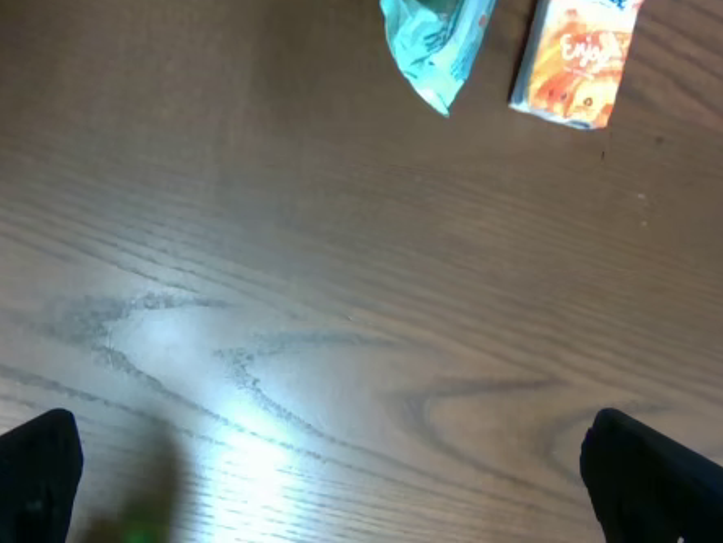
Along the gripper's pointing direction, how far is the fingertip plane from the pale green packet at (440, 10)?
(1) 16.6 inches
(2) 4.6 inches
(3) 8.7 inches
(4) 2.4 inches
(3)
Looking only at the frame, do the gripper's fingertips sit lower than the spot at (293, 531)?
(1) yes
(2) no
(2)
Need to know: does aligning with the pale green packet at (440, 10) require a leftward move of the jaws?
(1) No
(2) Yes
(1)
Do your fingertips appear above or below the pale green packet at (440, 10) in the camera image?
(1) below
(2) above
(1)
